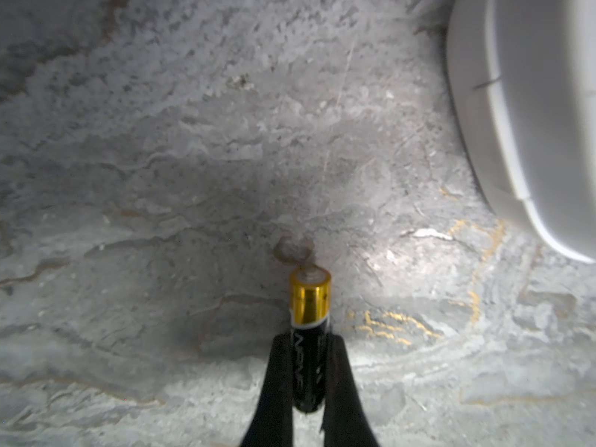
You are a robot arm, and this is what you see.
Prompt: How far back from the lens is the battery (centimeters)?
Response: The battery sits about 8.3 centimeters away.

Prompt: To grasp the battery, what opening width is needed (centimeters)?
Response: My estimate is 1.2 centimeters.

